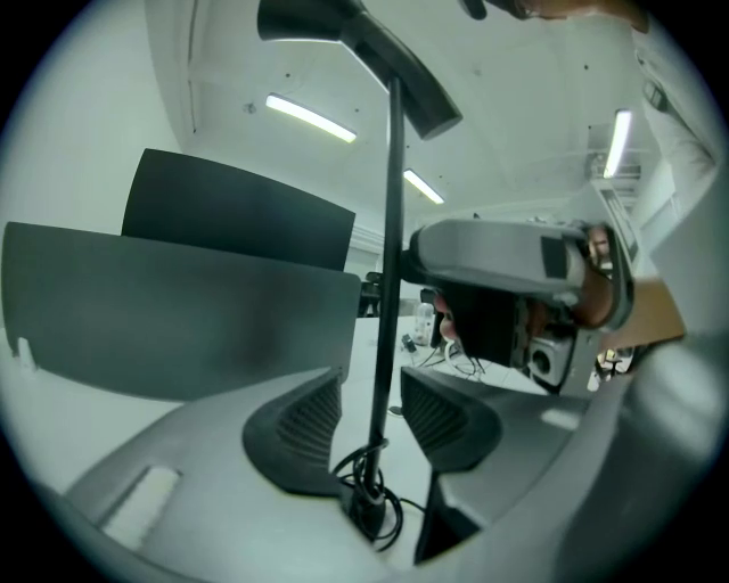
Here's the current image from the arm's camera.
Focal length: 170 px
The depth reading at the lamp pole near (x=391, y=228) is 10 cm.
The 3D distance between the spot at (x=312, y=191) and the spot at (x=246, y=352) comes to 343 cm.
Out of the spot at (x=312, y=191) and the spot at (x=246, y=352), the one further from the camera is the spot at (x=312, y=191).
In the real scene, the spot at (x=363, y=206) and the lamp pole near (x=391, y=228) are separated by 403 cm, point to point.
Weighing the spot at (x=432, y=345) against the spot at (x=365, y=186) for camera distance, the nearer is the spot at (x=432, y=345).
